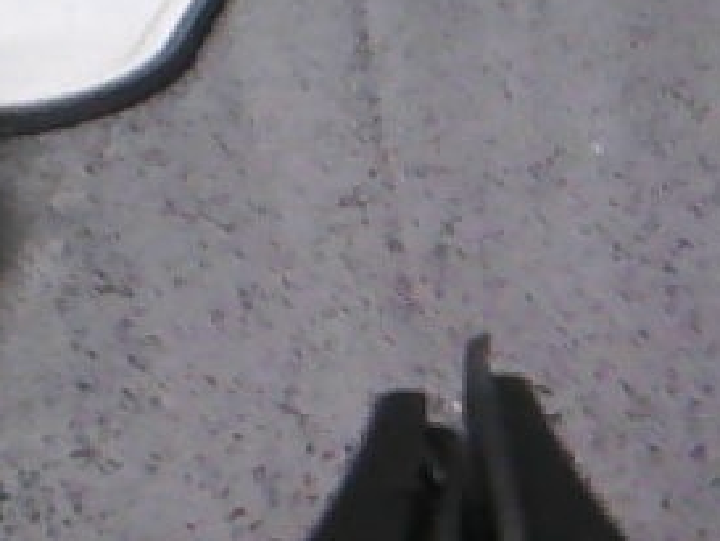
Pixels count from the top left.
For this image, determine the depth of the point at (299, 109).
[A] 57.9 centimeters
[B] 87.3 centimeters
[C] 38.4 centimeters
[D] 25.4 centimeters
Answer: C
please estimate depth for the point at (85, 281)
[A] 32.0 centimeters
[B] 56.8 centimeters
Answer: A
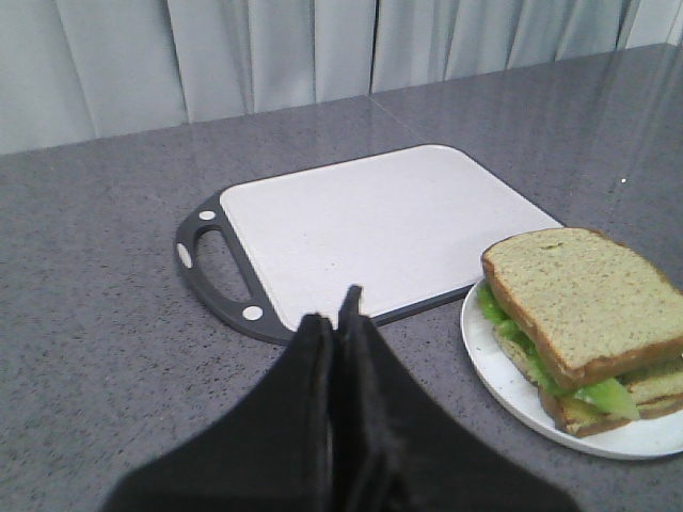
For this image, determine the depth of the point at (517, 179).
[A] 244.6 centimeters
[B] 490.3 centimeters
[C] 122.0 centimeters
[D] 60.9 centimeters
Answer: D
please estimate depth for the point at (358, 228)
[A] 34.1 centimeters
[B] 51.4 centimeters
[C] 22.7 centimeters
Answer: B
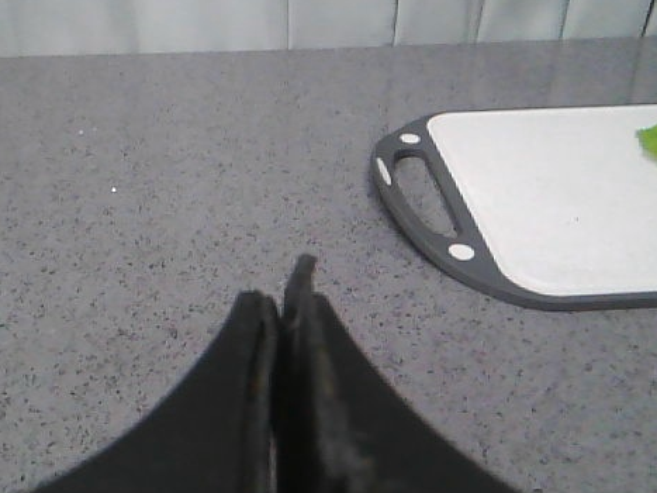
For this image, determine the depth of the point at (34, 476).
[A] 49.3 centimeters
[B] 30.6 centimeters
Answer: B
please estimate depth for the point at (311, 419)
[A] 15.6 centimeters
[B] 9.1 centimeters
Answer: B
